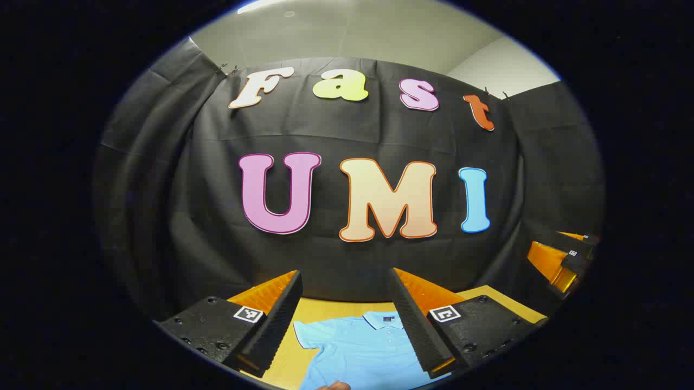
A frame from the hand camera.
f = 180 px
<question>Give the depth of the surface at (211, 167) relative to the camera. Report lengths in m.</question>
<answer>Around 0.533 m.</answer>
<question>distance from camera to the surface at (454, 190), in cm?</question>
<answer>Close to 54.5 cm.</answer>
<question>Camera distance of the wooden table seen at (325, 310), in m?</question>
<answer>Depth: 0.485 m.</answer>
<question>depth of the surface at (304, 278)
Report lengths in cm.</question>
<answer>Around 54.0 cm.</answer>
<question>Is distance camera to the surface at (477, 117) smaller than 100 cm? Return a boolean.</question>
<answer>True</answer>
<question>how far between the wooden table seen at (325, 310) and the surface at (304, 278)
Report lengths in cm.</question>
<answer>Close to 15.5 cm.</answer>
